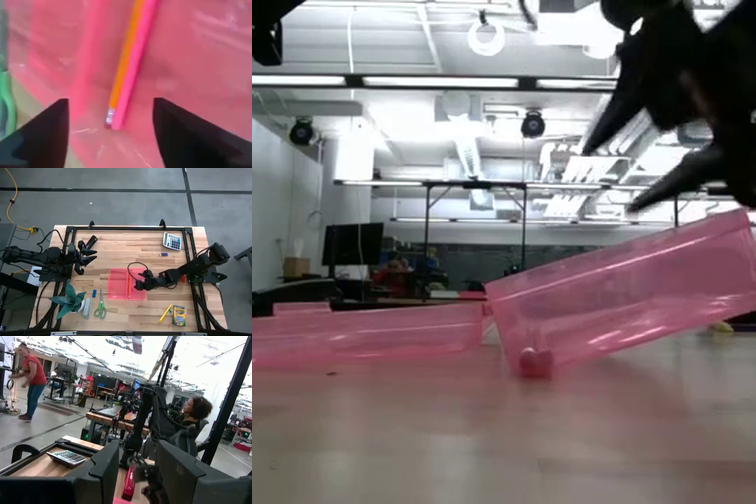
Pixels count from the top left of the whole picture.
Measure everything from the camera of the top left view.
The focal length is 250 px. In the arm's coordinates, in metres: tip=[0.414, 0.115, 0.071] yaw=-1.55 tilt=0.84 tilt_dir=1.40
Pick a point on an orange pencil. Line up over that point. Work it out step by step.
Orange pencil: at (129, 42)
Going straight down, the gripper lands at: (187, 79)
Offset right in the picture: about -0.041 m
Offset up in the picture: about 0.020 m
Picture right, in the arm's axes = (cos(yaw), sin(yaw)) = (cos(-1.55), sin(-1.55)) = (0.021, -1.000)
Picture up, in the arm's axes = (-sin(yaw), cos(yaw)) = (1.000, 0.021)
Move = offset right * picture right + offset up * picture up = -0.041 * (0.021, -1.000) + 0.020 * (1.000, 0.021) = (0.019, 0.041) m
New position = tip + move = (0.414, 0.115) + (0.019, 0.041) = (0.433, 0.156) m
Length of the move = sqrt(0.019^2 + 0.041^2) = 0.045 m
Lined up before the move (within 0.02 m)? 0.045 >= 0.02, so no
